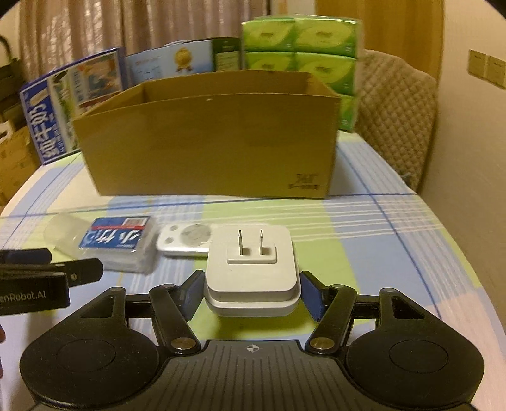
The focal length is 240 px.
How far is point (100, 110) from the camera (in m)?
0.273
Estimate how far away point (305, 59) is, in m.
0.398
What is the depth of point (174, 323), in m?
0.067
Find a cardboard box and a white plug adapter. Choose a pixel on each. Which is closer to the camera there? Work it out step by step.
Cardboard box: at (248, 133), depth ≈ 23.2 cm
White plug adapter: at (252, 271), depth ≈ 12.5 cm
Compare the depths: 12.5 < 23.2
Answer: white plug adapter
